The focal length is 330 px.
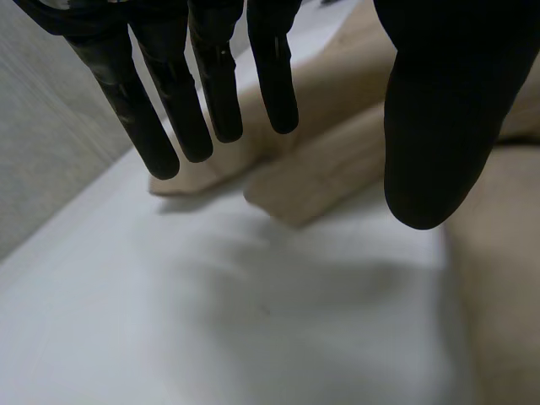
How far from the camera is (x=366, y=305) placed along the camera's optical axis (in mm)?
164

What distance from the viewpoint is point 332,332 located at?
161 mm

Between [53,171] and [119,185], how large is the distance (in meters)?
0.15

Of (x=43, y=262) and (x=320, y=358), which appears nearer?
(x=320, y=358)

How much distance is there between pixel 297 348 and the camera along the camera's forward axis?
163mm

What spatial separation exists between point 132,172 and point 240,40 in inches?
18.73

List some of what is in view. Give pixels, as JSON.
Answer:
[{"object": "trouser leg", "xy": [321, 169]}]

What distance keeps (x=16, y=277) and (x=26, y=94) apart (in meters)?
0.28

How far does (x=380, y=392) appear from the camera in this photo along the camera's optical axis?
0.435 feet

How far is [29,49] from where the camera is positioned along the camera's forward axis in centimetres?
50.6

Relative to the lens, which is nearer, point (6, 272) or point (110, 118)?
point (6, 272)

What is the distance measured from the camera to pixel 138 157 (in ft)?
1.76

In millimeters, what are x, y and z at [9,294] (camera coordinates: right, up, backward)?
(-313, -107, -394)

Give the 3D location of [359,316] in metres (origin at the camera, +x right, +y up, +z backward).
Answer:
(0.043, -0.054, -0.161)

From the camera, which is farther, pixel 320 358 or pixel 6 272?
pixel 6 272

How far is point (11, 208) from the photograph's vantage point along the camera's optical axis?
50.1 cm

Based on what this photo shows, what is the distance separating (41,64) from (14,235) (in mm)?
272

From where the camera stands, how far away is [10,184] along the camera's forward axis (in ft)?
1.64
